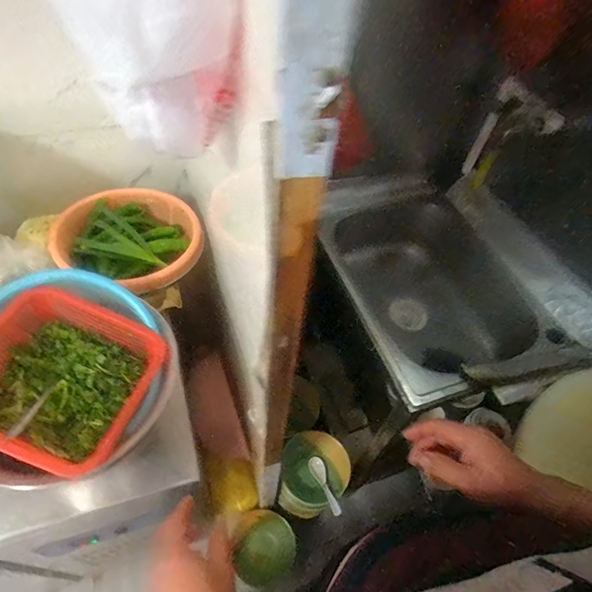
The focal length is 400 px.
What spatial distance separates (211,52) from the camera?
0.274 metres

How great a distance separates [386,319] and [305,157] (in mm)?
1002

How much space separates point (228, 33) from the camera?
0.266m

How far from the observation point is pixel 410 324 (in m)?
1.213

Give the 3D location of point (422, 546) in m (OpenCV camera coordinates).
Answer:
(0.132, 0.261, 0.409)

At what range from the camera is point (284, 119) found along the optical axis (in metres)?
0.255

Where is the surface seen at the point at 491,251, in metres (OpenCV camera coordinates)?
(0.510, -0.114, 1.072)

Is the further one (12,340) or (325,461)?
(325,461)

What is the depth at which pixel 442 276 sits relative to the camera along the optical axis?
1167 millimetres

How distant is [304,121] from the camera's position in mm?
259

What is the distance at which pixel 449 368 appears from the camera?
118.6 centimetres

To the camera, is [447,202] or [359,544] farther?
[447,202]

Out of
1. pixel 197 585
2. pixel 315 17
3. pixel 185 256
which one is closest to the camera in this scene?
pixel 315 17

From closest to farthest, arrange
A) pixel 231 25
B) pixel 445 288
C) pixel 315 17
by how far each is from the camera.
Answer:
pixel 315 17 < pixel 231 25 < pixel 445 288

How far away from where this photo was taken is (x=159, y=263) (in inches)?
29.55

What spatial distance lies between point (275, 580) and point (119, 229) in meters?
1.096

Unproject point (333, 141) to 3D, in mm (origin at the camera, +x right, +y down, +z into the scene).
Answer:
(25, -103, 276)

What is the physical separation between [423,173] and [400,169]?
61 mm

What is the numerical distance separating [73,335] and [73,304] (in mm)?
47

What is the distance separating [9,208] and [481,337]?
49.42 inches

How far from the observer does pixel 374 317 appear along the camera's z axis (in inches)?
48.44

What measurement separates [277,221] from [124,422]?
1.208 feet

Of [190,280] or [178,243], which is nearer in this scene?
[178,243]
